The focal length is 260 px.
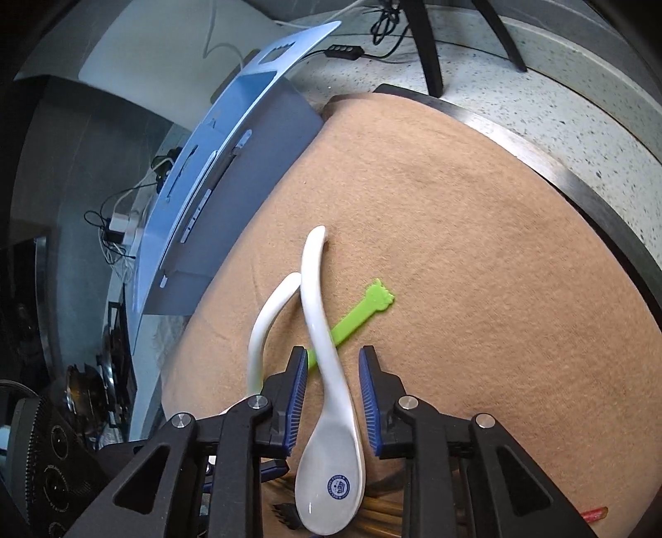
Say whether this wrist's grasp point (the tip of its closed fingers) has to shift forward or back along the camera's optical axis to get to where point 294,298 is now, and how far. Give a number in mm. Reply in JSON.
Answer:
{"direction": "forward", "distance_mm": 25}

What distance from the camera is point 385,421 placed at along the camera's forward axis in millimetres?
72

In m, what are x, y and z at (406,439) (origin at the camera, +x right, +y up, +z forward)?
(0.022, -0.046, 0.065)

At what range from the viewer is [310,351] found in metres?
0.14

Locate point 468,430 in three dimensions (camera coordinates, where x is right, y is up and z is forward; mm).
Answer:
(44, -46, 65)

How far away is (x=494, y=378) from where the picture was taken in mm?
87

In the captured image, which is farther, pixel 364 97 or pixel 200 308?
pixel 200 308

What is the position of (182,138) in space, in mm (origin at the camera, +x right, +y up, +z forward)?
(-430, 429, 546)

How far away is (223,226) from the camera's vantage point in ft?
0.65

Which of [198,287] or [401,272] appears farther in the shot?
[198,287]

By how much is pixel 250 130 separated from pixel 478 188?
151mm

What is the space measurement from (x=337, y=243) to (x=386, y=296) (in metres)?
0.04

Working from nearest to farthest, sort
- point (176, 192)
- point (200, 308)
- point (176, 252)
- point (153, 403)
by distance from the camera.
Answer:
1. point (176, 252)
2. point (200, 308)
3. point (176, 192)
4. point (153, 403)

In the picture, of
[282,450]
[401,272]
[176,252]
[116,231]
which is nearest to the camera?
[282,450]

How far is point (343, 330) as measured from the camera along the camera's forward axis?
0.13 meters

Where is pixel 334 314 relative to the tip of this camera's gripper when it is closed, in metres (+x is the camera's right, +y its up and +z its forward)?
(0.000, 0.022, 0.007)

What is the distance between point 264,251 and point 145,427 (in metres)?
0.65

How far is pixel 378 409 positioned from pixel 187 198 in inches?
7.10

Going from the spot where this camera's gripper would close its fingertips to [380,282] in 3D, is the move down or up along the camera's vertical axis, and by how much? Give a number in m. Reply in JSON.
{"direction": "up", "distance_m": 0.039}

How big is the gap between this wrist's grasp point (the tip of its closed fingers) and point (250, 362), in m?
0.05

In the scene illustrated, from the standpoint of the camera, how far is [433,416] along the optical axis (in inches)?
2.69

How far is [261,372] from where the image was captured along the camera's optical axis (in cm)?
14.6

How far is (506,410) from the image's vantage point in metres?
0.08

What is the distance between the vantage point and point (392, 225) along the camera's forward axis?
124 mm

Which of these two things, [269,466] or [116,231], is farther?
[116,231]

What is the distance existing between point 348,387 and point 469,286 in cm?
7.7

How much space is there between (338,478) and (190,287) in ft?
0.68
